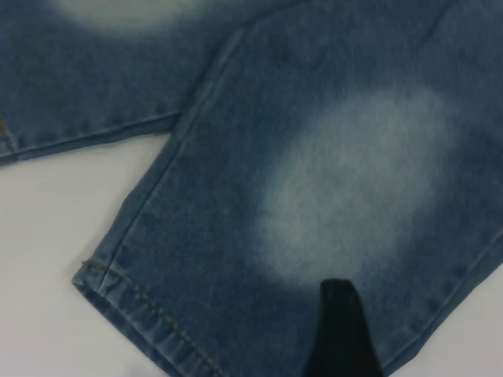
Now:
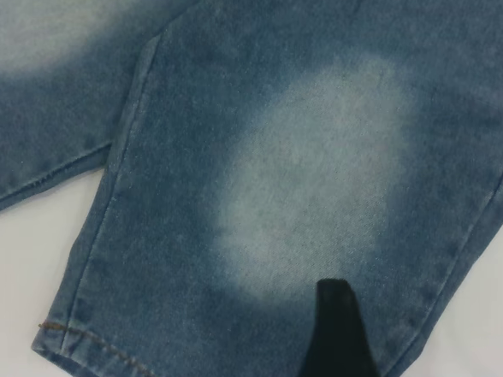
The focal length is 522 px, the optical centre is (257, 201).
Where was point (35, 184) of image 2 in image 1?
[105, 134]
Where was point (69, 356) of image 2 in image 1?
[105, 296]
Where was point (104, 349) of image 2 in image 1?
[136, 296]
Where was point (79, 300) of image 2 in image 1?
[123, 247]
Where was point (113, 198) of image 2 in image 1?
[173, 163]
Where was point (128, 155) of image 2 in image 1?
[195, 127]
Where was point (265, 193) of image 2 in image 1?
[309, 188]
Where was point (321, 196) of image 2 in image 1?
[357, 201]
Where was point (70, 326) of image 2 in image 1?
[111, 268]
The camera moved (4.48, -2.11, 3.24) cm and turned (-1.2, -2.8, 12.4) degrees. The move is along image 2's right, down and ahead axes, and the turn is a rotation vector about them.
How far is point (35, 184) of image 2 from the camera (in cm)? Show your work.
Match in image 1: (105, 134)
Lens distortion: small
With the camera's turn undone = (105, 134) rotated by (1.2, 2.8, -12.4) degrees = (120, 155)
Parallax in x = 120 - 35 = 85 px
Pixels from centre = 120 - 257 = -137 px
Depth = (focal length × move right - pixels from centre × move ahead) / parallax = (522 × 4.48 - (-137) × 3.24) / 85 = (2338.56 - (-443.88)) / 85 = 2782.44 / 85 = 32.7 cm
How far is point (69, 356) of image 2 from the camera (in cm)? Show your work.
Match in image 1: (105, 296)
Lens distortion: small
With the camera's turn undone = (105, 296) rotated by (1.2, 2.8, -12.4) degrees = (155, 311)
Parallax in x = 155 - 69 = 86 px
Pixels from centre = 155 - 257 = -102 px
Depth = (focal length × move right - pixels from centre × move ahead) / parallax = (522 × 4.48 - (-102) × 3.24) / 86 = (2338.56 - (-330.48)) / 86 = 2669.04 / 86 = 31.0 cm
